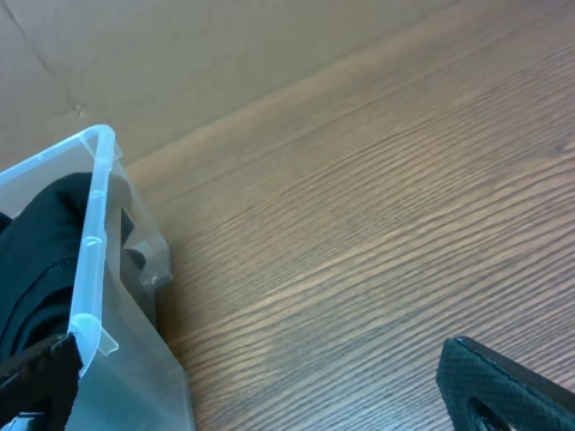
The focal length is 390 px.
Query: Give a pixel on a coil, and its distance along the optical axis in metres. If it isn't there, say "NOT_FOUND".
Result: NOT_FOUND
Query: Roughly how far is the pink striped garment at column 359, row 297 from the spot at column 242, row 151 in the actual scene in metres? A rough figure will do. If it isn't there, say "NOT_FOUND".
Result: NOT_FOUND
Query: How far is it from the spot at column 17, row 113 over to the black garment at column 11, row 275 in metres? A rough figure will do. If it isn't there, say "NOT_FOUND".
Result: 0.43 meters
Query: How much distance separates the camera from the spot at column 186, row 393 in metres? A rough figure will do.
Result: 0.26 meters
